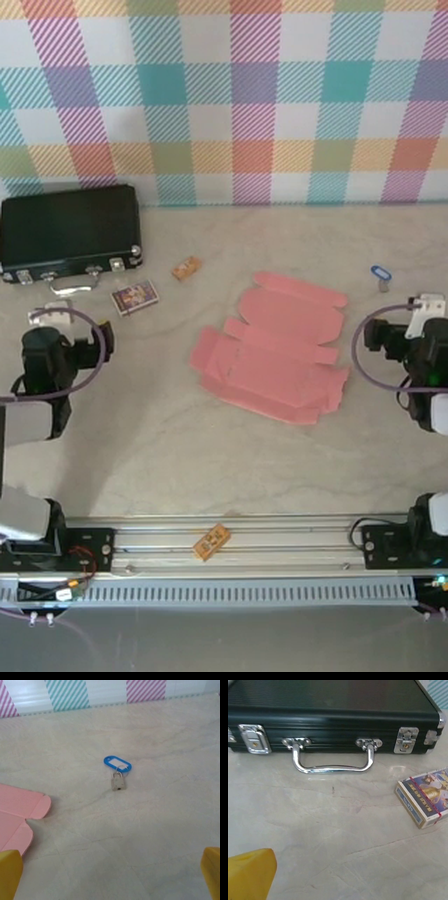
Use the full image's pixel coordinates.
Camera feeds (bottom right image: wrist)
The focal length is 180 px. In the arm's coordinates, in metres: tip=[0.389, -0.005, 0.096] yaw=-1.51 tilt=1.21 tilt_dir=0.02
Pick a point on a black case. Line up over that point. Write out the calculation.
Black case: pixel (326, 707)
Where the gripper would land: (356, 895)
Error right in the picture ≈ -0.045 m
Error up in the picture ≈ 0.187 m
Picture right, in the arm's axes = (cos(yaw), sin(yaw)) = (cos(-1.51), sin(-1.51)) = (0.061, -0.998)
Picture up, in the arm's axes = (-sin(yaw), cos(yaw)) = (0.998, 0.061)
Move = error right × picture right + error up × picture up = -0.045 × (0.061, -0.998) + 0.187 × (0.998, 0.061) = (0.184, 0.056) m
Goal = tip + move = (0.389, -0.005) + (0.184, 0.056) = (0.573, 0.051) m
Distance to move = √(0.184² + 0.056²) = 0.192 m
Lined up before moving (within 0.02 m)? 0.192 ≥ 0.02, so no
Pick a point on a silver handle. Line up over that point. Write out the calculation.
Silver handle: pixel (332, 768)
Where the gripper would land: (356, 895)
Error right in the picture ≈ -0.034 m
Error up in the picture ≈ 0.139 m
Picture right, in the arm's axes = (cos(yaw), sin(yaw)) = (cos(-1.51), sin(-1.51)) = (0.061, -0.998)
Picture up, in the arm's axes = (-sin(yaw), cos(yaw)) = (0.998, 0.061)
Move = error right × picture right + error up × picture up = -0.034 × (0.061, -0.998) + 0.139 × (0.998, 0.061) = (0.137, 0.042) m
Goal = tip + move = (0.389, -0.005) + (0.137, 0.042) = (0.526, 0.037) m
Distance to move = √(0.137² + 0.042²) = 0.143 m
Lined up before moving (within 0.02 m)? 0.143 ≥ 0.02, so no
